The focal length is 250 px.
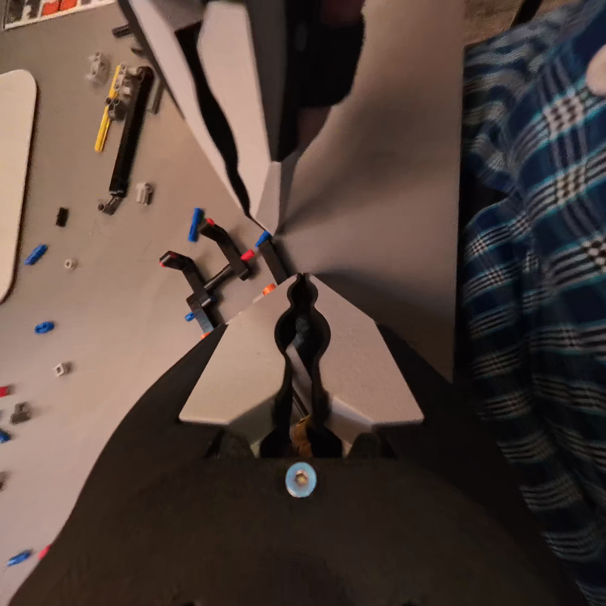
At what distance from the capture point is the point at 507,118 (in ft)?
0.484

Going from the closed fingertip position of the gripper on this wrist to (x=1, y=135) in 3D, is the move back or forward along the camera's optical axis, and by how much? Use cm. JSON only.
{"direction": "forward", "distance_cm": 8.9}

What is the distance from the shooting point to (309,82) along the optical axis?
8.6 centimetres

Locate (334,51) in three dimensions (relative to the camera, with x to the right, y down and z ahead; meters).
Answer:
(0.011, -0.084, 0.084)

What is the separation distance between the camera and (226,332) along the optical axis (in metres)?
0.091

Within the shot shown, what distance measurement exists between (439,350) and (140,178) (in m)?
0.243

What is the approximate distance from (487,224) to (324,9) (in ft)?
0.401

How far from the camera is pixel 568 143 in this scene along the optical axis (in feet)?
0.236

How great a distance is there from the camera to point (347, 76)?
9.3 centimetres

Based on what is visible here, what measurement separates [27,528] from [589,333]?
36.4 centimetres

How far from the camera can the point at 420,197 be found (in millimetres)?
145

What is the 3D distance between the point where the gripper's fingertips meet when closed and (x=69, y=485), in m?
0.238

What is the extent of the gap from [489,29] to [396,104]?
1.085 meters

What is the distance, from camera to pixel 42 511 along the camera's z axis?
0.197 meters

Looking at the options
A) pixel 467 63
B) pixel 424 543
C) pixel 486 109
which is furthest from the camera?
pixel 467 63

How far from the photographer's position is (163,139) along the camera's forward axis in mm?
196

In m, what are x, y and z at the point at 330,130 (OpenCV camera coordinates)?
(0.017, -0.110, 0.162)

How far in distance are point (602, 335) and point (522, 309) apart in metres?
0.071

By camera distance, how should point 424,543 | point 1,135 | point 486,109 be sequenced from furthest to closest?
1. point 1,135
2. point 486,109
3. point 424,543

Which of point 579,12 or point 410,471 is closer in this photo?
point 410,471

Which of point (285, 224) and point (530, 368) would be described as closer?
point (530, 368)

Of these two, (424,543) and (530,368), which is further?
(530,368)

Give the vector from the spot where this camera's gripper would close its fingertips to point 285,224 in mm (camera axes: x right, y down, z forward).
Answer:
(-11, -36, 13)

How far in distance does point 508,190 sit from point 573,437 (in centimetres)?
12.1

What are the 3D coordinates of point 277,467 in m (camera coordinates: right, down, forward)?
(-0.005, 0.033, 0.051)

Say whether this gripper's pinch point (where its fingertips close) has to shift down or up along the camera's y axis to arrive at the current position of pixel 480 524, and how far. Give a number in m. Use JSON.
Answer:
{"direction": "down", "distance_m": 0.053}

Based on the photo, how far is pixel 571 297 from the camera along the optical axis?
2.94 inches
